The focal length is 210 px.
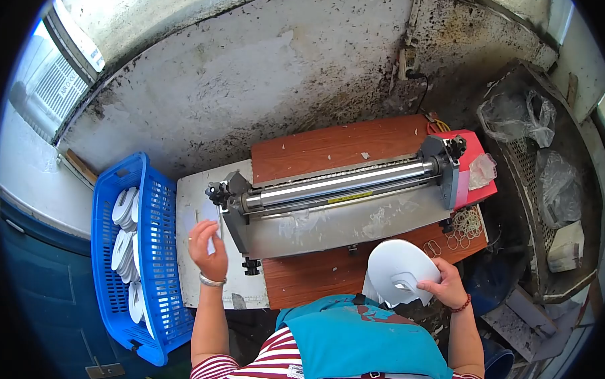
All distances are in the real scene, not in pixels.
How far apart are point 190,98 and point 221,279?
1.959 feet

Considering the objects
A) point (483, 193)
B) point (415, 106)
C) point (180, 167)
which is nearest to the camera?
point (483, 193)

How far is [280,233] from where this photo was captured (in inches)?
18.26

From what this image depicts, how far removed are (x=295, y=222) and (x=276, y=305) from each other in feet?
1.076

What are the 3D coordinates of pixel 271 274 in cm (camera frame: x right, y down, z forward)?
(-10.2, 27.5, 62.0)

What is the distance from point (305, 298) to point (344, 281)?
13.3 centimetres

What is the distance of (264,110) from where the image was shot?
756 mm

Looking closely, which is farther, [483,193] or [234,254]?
[234,254]

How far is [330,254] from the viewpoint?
613 millimetres

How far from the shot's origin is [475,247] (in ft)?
1.711

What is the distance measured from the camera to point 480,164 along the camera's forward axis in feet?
1.235

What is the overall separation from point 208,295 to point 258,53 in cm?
64.0

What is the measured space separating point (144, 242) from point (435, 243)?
0.967 meters

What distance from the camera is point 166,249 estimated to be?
658 mm

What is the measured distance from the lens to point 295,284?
607 mm

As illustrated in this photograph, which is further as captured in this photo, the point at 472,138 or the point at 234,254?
the point at 234,254

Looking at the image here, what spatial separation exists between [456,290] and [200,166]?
1.167m

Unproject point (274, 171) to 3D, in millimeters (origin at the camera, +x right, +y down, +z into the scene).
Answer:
(-101, -65, 737)

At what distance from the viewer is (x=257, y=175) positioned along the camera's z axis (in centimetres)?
73.9

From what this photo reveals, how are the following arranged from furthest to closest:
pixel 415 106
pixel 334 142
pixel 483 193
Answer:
pixel 415 106
pixel 334 142
pixel 483 193

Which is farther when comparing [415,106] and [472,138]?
[415,106]

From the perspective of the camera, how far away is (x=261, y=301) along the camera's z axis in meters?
0.597

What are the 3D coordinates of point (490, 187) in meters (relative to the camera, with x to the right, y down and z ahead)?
(0.546, 0.001, 0.408)
